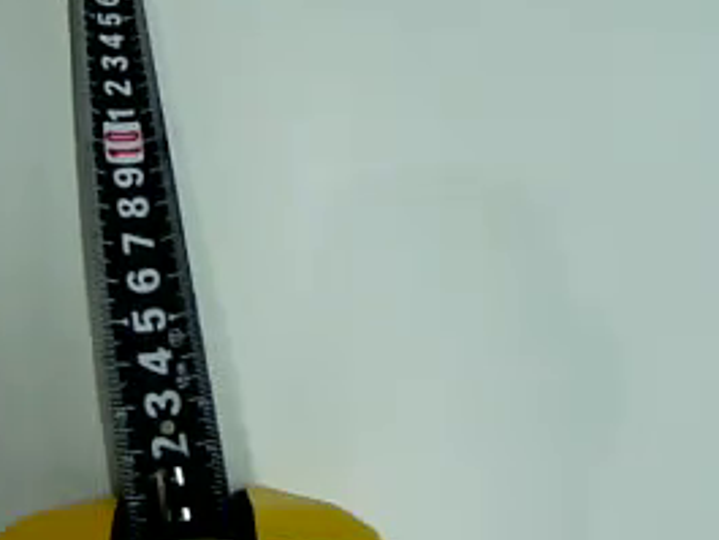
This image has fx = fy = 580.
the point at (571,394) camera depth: 158 mm
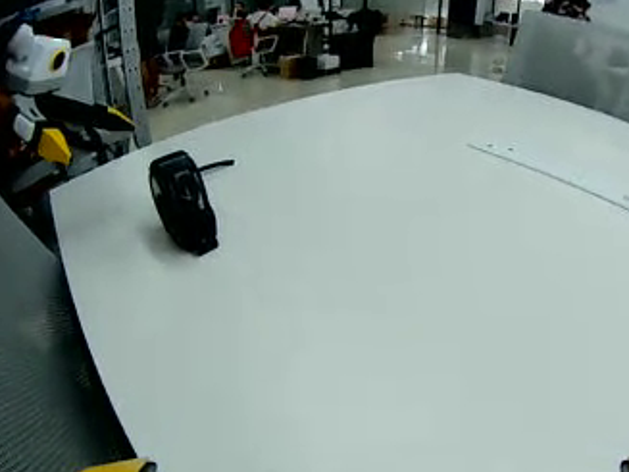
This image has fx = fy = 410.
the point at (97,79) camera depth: 1427 mm
